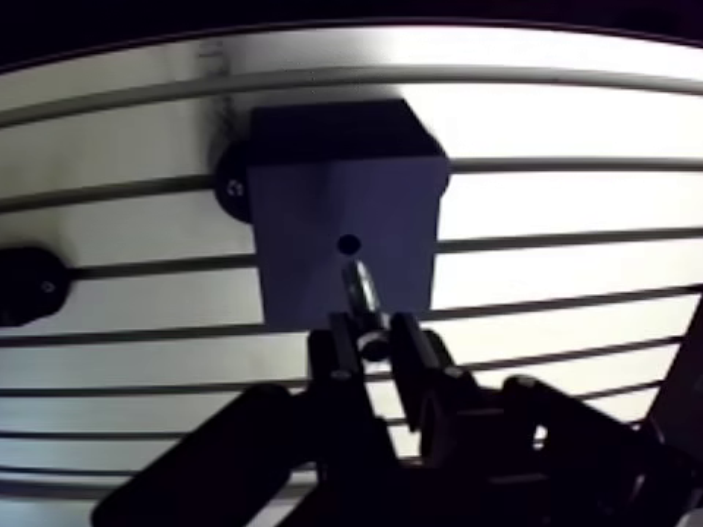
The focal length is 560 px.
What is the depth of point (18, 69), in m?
0.24
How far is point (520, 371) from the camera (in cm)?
36.9
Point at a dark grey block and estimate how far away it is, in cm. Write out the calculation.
Position in the image: (343, 176)
Opposite edges: (254, 220), (436, 208)
Apparent size = sqrt((436 - 254)**2 + (220 - 208)**2) = 182 px
True size ~ 7.2 cm
Depth = focal length * true size / apparent size = 560 * 7.2 / 182 = 22.2 cm
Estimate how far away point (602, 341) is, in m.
0.35
